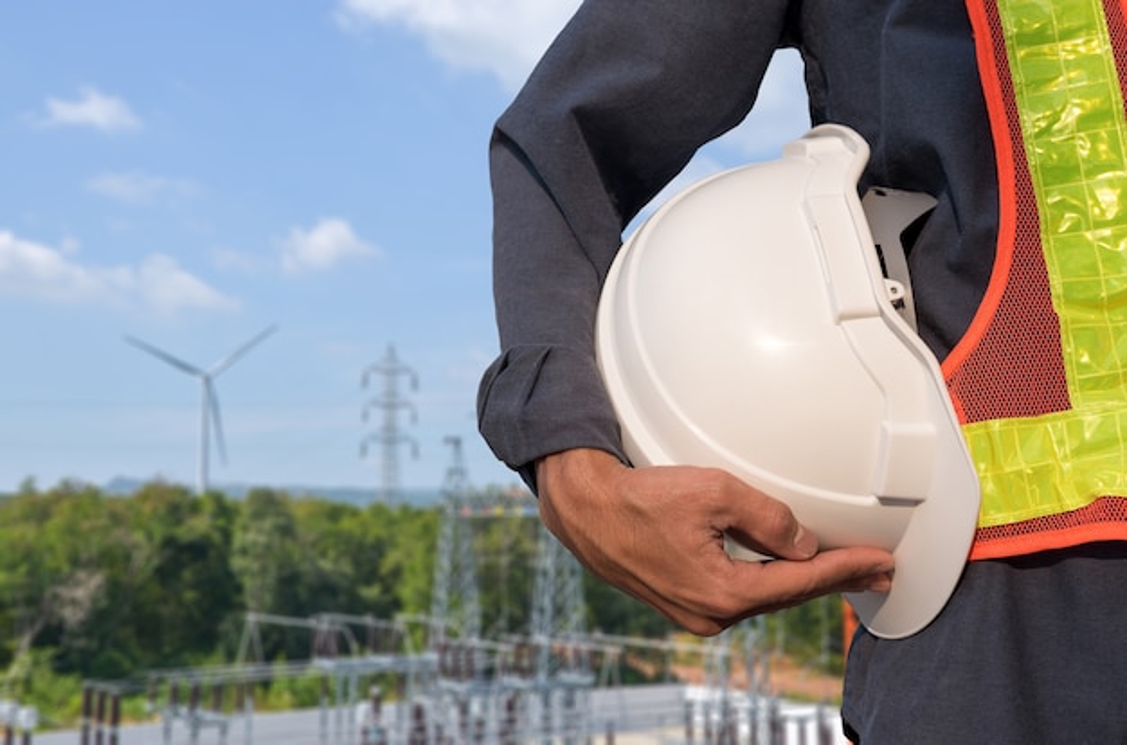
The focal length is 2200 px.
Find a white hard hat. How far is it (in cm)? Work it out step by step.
Position in the image: (794, 366)
Endpoints: (690, 189), (942, 607)
Apparent span = sqrt((942 - 690)^2 + (607 - 189)^2) = 488 px
Actual span: about 27.0 cm
Distance from the camera = focal length * actual span / apparent span = 2200 * 27.0 / 488 = 121.7 cm
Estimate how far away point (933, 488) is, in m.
1.217
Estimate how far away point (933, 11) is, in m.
1.225
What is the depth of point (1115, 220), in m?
1.214
